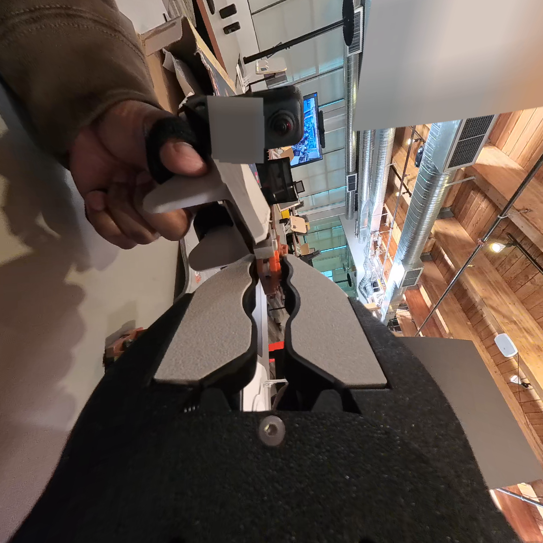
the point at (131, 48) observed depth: 17.5 centimeters
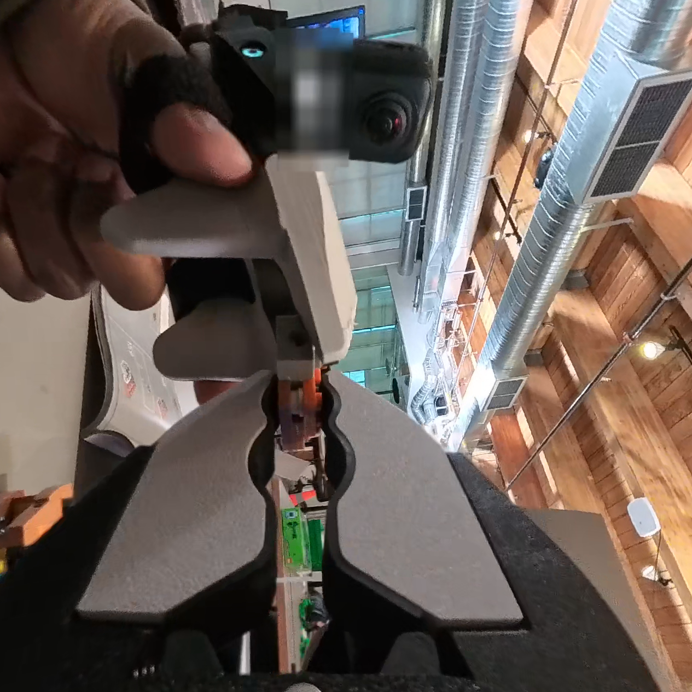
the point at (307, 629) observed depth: 187.1 centimeters
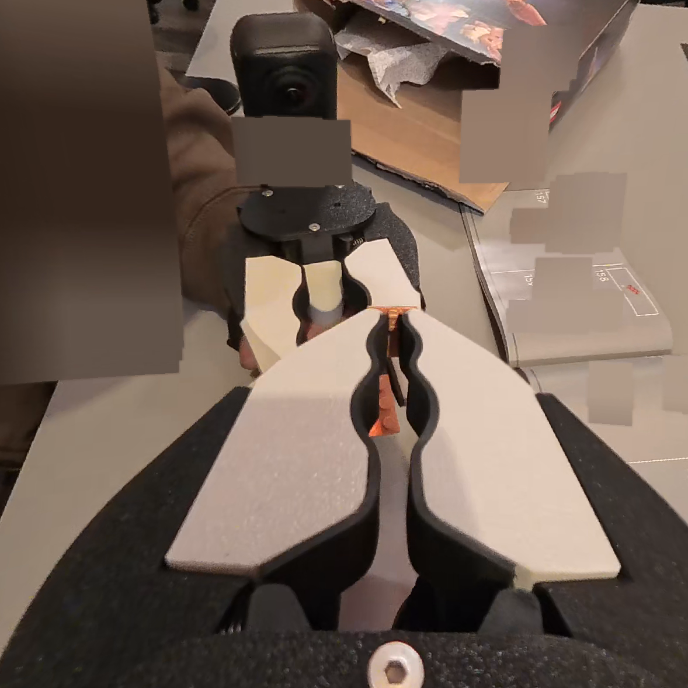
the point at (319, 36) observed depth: 20.3 centimeters
